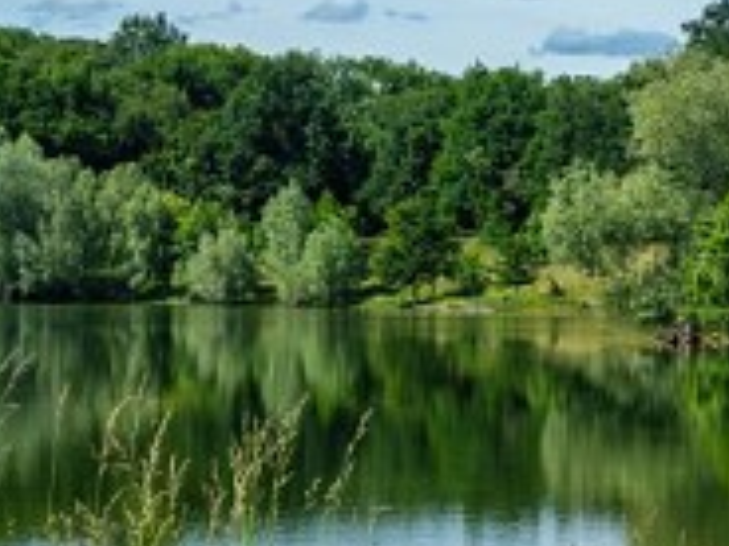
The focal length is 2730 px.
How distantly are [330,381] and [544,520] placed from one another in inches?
826

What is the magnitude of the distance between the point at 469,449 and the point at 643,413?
25.0 feet

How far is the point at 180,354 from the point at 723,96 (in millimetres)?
28140

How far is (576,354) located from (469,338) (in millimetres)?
7109

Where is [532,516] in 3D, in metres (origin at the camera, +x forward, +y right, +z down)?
(23.64, 1.46, 2.11)

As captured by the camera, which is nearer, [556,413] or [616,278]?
[556,413]

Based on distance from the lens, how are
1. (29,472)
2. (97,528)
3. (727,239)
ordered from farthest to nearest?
(727,239)
(29,472)
(97,528)

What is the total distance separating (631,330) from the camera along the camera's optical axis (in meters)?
69.8

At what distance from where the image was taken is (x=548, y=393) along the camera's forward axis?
4194cm

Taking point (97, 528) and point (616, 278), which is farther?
point (616, 278)

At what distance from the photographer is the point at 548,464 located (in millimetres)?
29098

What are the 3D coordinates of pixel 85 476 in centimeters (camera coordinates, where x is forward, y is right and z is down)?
(2590, -261, 191)

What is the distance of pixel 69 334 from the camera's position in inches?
2369

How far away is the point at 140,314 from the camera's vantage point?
73.8 metres

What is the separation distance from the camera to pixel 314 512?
889 inches

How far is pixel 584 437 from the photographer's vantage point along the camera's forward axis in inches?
1311

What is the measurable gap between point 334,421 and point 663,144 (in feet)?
134

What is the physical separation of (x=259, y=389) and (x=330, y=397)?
1.38 meters

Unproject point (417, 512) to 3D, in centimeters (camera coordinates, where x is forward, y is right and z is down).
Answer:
(2344, 46, 205)

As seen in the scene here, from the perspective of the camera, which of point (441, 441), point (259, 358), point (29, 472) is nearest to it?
point (29, 472)

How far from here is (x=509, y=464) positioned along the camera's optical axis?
1141 inches

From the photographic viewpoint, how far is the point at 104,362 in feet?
158
